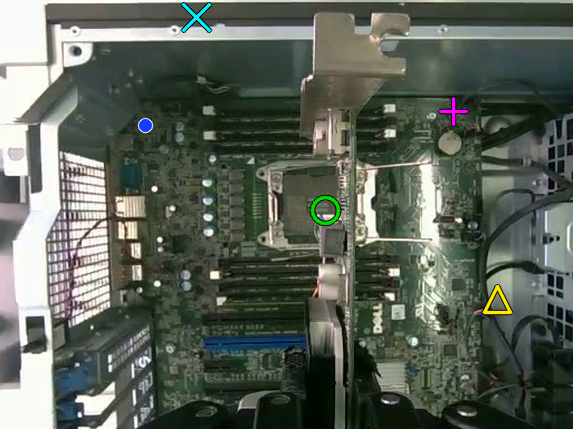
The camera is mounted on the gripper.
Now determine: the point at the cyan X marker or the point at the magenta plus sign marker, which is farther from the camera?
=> The point at the magenta plus sign marker.
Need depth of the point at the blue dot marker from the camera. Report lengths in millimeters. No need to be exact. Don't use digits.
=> Three hundred seventy-eight millimetres.
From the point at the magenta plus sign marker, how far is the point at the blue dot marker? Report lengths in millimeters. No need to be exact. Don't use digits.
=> Two hundred sixty-two millimetres.
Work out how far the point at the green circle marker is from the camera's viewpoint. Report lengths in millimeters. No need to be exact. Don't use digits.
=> Three hundred seventy-four millimetres.
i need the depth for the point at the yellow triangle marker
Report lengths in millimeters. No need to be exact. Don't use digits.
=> Three hundred eighty-six millimetres.
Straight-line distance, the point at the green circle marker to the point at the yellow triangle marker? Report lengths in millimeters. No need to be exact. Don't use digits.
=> One hundred seventy-eight millimetres.
